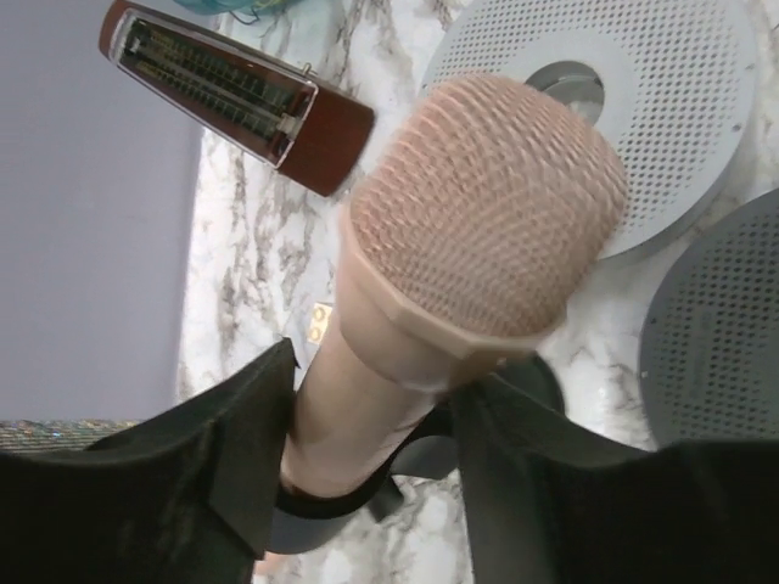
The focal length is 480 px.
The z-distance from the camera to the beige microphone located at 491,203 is 7.9 cm.
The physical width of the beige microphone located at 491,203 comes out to 3.9 cm.
